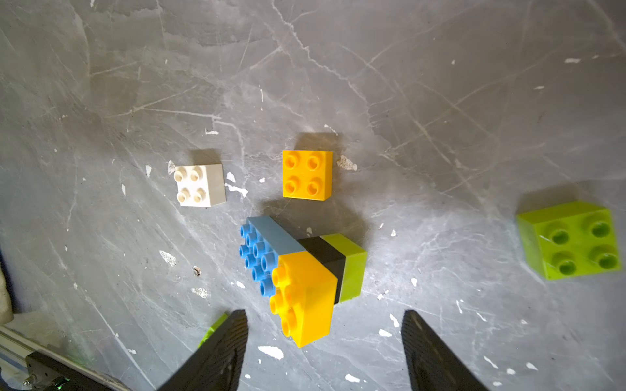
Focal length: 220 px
Operator: Starting a slow upward pan at the bottom of the picture, which would a viewer see before the other: the lime green brick at <568, 234> or the yellow brick at <303, 300>?
(A) the yellow brick (B) the lime green brick
Robot: A
Operator: To shrink the gap between the long blue brick at <268, 243> and the lime green brick at <568, 234>, which way in the picture should the long blue brick at <268, 243> be slid, right or left?
(A) left (B) right
Robot: B
Operator: If a horizontal line sweeps down the photo from its top edge, which would it touch first, the lime green brick at <568, 234> or the yellow brick at <303, 300>?
(A) the yellow brick (B) the lime green brick
Robot: B
Operator: Of the yellow brick at <303, 300> and the lime green brick at <568, 234>, how many sit further right in the photo than the lime green brick at <568, 234>: none or one?
(A) one (B) none
Robot: B
